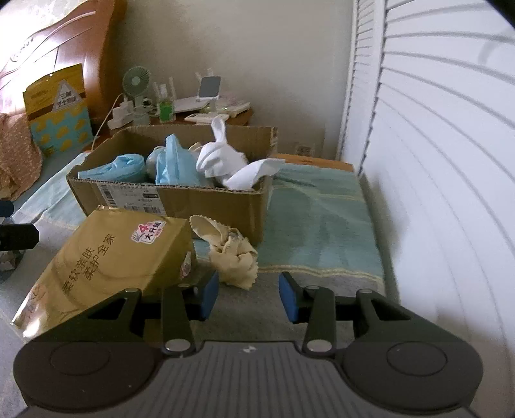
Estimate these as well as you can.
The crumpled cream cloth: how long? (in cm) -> approx. 6.5cm
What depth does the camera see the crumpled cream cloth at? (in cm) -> approx. 19.1cm
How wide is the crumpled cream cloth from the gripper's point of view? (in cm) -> approx. 3.7cm
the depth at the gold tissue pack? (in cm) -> approx. 13.9cm
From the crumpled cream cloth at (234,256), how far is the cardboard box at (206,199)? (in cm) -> approx. 5.2cm
